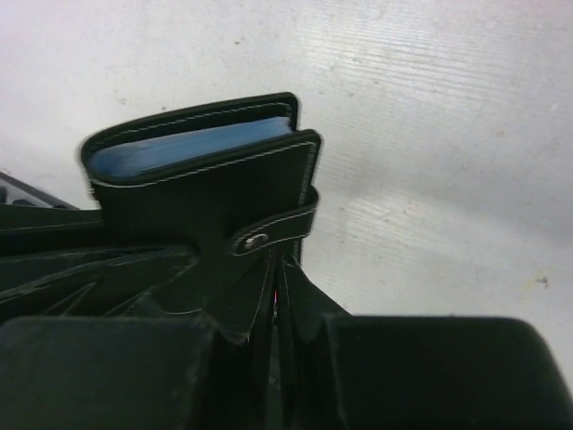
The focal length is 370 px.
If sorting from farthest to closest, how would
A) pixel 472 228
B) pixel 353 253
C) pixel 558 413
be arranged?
pixel 353 253 > pixel 472 228 > pixel 558 413

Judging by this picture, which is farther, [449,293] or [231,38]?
[231,38]

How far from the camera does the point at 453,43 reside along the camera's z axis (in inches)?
9.50

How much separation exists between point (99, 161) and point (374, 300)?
250 millimetres

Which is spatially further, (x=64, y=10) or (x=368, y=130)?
(x=64, y=10)

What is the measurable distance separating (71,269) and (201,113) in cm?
6.9

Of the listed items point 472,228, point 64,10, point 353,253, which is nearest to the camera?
point 472,228

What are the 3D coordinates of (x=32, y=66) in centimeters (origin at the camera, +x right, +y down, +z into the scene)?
(-29.1, -17.0, 40.7)

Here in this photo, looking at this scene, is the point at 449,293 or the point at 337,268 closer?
the point at 449,293

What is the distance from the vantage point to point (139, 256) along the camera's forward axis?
0.135m

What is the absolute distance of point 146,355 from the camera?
0.031 meters

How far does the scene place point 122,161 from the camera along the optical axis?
0.359 ft

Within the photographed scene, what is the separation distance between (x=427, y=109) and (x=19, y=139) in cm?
47.2

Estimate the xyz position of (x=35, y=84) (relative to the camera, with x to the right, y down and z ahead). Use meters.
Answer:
(-0.289, -0.150, 0.412)

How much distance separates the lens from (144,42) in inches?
13.34

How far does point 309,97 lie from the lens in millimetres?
288

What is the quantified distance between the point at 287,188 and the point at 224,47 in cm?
22.5

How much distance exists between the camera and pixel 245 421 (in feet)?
0.218

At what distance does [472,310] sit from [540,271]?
0.175ft

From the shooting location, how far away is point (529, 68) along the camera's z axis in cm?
22.8

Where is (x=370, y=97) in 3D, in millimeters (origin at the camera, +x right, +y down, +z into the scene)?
(62, -87, 270)

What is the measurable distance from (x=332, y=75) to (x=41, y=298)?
237 millimetres

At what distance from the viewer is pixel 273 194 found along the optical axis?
13.4cm
